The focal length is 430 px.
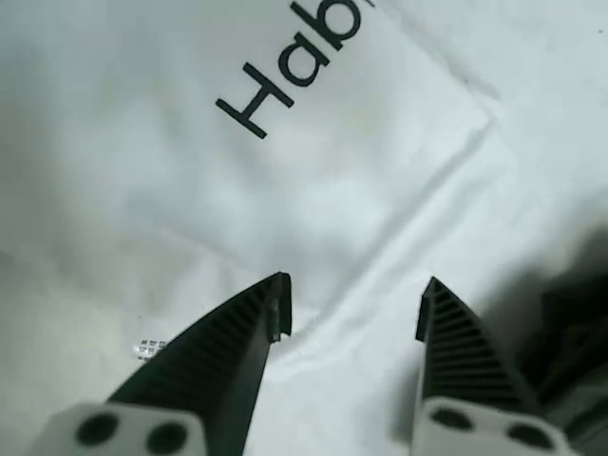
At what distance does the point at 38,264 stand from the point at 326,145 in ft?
0.438

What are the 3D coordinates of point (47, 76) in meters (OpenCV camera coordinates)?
(-0.095, -0.055, 0.154)

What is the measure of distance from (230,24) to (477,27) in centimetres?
8.4

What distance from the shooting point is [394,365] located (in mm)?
203

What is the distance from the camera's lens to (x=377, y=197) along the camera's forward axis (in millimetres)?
170

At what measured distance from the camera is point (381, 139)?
16.1 centimetres

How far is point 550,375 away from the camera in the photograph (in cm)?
16.9

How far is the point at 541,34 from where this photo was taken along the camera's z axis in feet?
0.482

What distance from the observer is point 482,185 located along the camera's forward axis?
168mm

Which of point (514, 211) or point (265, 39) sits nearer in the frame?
point (265, 39)

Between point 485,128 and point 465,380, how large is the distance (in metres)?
0.104

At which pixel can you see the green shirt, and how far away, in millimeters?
[570,332], 170 millimeters

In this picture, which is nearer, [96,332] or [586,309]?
[586,309]

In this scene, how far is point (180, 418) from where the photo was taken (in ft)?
0.244

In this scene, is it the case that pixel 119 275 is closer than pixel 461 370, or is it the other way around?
pixel 461 370

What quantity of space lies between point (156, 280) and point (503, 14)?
0.553 feet

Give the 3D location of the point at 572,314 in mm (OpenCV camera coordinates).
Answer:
(104, 35, 172)

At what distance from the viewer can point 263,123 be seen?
160mm
